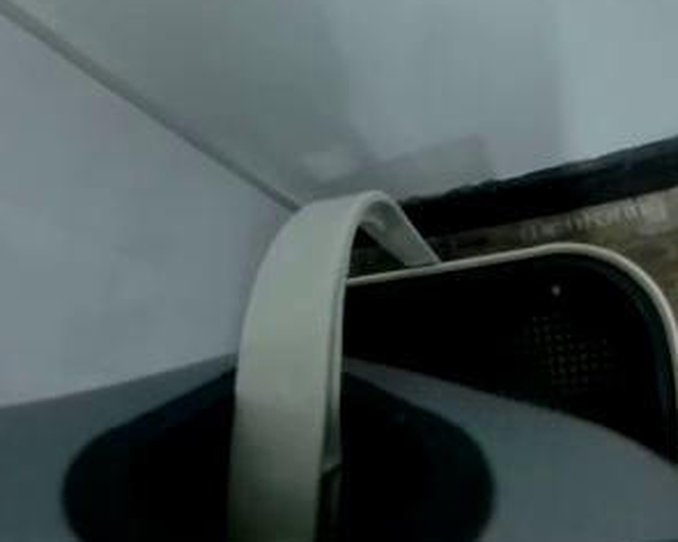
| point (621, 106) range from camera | 7.6 in. |
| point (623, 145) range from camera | 9.3 in. |
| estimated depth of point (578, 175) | 11.5 in. |
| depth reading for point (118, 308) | 8.3 in. |
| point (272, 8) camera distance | 5.5 in. |
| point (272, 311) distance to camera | 3.7 in. |
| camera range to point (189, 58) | 6.7 in. |
